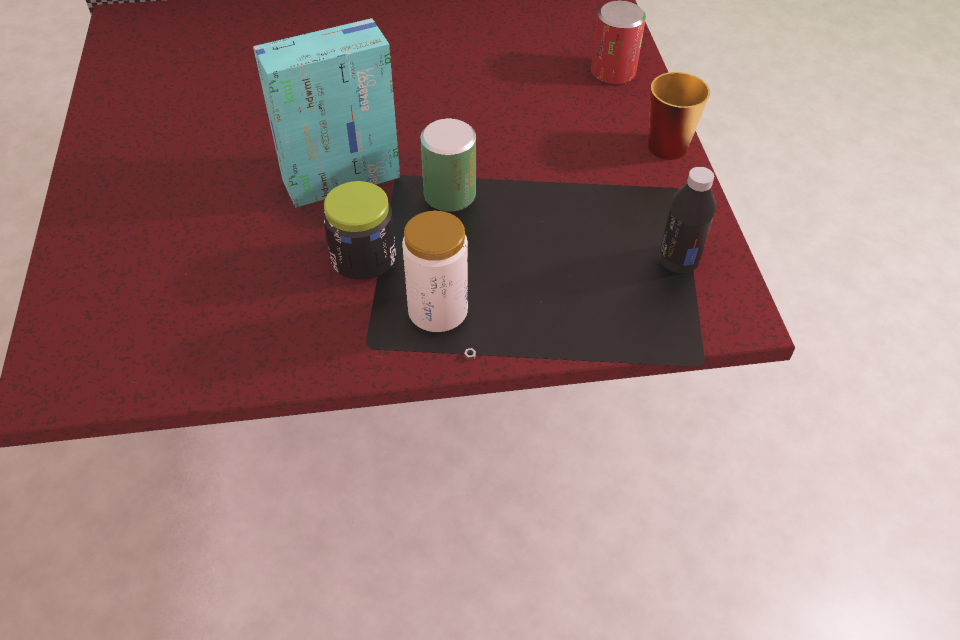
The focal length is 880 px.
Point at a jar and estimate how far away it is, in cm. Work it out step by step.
Position in the image: (436, 270)
Edge pixels: (405, 271), (467, 271)
Apparent size = 467 − 405 = 62 px
True size ≈ 7.2 cm
Distance from the camera = focal length × true size ÷ apparent size = 880 × 7.2 ÷ 62 = 102.2 cm
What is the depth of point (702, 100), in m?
1.26
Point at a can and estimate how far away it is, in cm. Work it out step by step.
Position in the image: (617, 42)
Edge pixels: (595, 39), (640, 46)
Apparent size = √((640 − 595)² + (46 − 39)²) = 46 px
True size ≈ 7.2 cm
Distance from the camera = focal length × true size ÷ apparent size = 880 × 7.2 ÷ 46 = 137.7 cm
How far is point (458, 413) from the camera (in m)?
1.98
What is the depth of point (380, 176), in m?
1.25
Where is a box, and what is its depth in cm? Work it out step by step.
Position in the image: (330, 108)
Edge pixels: (271, 126), (393, 99)
Apparent size = √((393 − 271)² + (126 − 99)²) = 125 px
True size ≈ 16.4 cm
Distance from the camera = focal length × true size ÷ apparent size = 880 × 16.4 ÷ 125 = 115.5 cm
